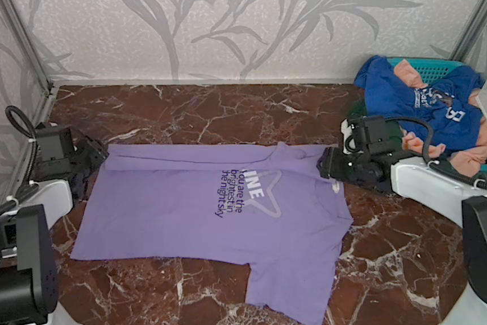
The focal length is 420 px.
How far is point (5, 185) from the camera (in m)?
1.078
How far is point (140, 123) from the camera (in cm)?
115.4
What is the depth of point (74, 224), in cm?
95.0
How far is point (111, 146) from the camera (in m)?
1.084
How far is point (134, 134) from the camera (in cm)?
112.6
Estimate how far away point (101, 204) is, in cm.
98.6
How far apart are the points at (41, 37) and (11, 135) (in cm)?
27.9
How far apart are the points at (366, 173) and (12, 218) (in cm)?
56.4
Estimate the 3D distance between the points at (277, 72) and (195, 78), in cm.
25.1
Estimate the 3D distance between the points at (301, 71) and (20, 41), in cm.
79.4
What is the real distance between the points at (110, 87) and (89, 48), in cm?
13.5
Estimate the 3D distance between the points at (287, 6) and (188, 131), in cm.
42.3
